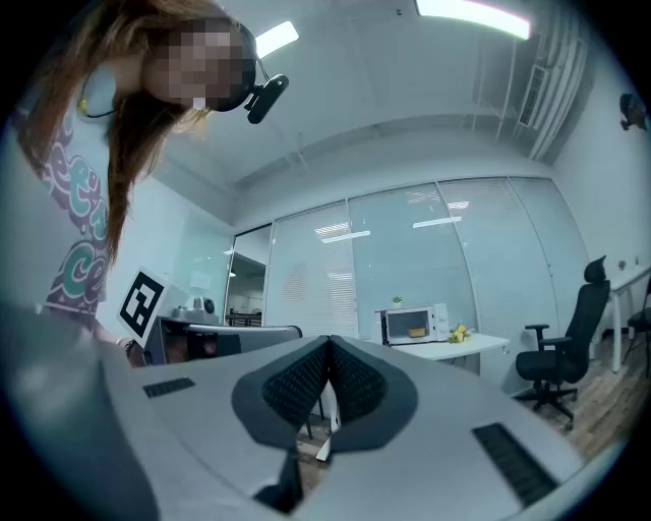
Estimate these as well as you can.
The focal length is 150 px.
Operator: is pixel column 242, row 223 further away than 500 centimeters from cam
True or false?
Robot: false
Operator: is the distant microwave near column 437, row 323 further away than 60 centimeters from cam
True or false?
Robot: true
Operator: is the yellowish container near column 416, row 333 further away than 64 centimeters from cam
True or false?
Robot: true
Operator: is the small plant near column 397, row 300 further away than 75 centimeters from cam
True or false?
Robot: true
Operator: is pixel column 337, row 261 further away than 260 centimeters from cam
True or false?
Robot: false
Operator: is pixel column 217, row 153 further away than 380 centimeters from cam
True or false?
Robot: false
